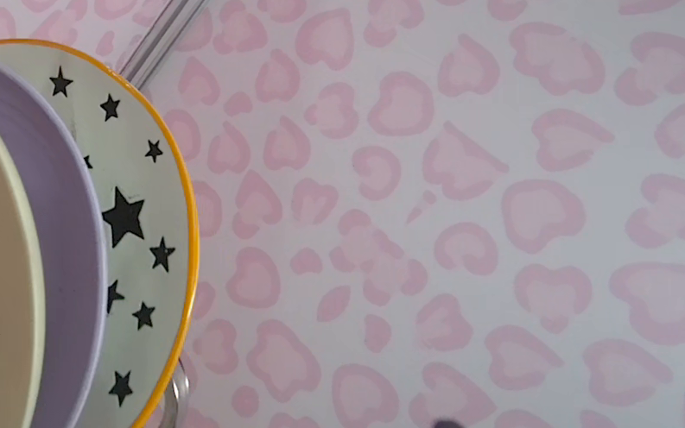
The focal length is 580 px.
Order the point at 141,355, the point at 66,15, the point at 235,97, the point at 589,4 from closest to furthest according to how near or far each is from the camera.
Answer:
the point at 141,355, the point at 66,15, the point at 589,4, the point at 235,97

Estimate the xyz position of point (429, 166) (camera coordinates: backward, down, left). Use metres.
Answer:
(-0.722, -0.053, -0.088)

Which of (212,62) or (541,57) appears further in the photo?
(212,62)

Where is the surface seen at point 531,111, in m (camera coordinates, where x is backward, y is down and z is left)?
(-0.706, -0.106, -0.185)

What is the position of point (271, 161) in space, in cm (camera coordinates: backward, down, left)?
(-74.9, -6.1, 9.0)

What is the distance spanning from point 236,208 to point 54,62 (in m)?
0.496

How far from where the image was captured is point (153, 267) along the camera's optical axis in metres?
0.265

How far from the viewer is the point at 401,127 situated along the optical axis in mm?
726

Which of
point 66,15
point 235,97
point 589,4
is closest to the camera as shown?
point 66,15

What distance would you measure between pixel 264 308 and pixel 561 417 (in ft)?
1.000

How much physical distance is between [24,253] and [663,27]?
2.223ft

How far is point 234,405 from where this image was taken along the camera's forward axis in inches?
29.99

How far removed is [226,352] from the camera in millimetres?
763

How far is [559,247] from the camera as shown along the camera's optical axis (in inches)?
27.73

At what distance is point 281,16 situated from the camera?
0.741 m

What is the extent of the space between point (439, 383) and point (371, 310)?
93mm

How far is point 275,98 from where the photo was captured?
2.450 ft

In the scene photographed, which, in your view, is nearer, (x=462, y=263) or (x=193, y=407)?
(x=462, y=263)

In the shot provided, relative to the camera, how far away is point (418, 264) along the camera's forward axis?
2.382ft

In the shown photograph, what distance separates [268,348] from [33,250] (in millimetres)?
601

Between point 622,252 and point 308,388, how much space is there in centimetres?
34.4

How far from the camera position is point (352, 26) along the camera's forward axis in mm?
729

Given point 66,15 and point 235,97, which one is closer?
point 66,15
